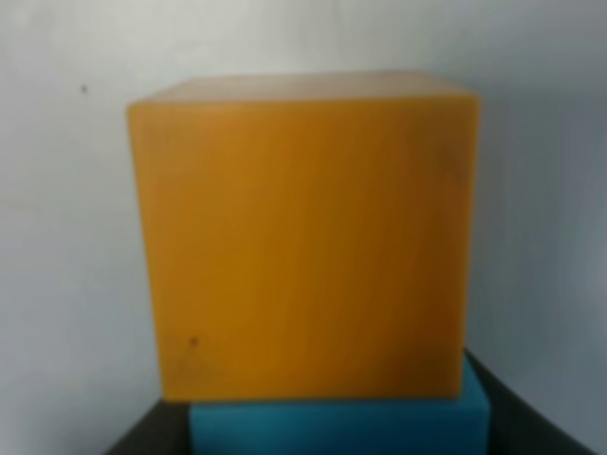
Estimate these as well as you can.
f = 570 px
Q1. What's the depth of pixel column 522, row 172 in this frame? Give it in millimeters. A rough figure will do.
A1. 107

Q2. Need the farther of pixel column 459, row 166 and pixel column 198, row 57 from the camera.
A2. pixel column 198, row 57

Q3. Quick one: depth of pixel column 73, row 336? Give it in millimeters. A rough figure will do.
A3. 116

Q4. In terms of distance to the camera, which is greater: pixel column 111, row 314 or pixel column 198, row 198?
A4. pixel column 111, row 314

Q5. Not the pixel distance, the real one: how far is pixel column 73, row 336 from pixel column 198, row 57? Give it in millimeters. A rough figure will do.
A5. 61

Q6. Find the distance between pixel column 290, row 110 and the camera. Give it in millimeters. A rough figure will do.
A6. 70

